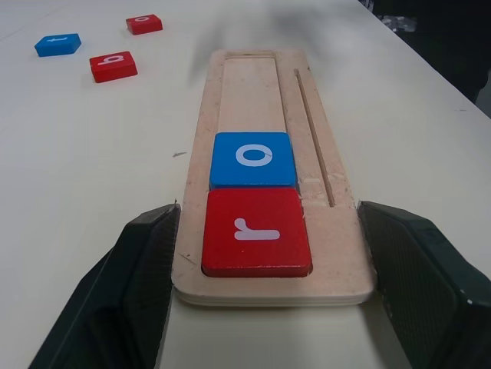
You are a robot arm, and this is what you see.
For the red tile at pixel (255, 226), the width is 29 mm.
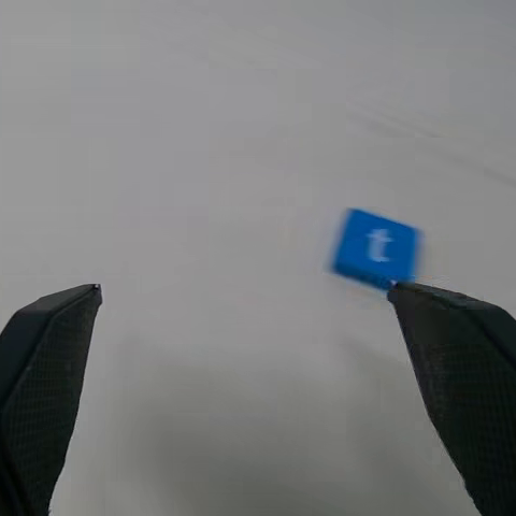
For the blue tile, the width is 32 mm.
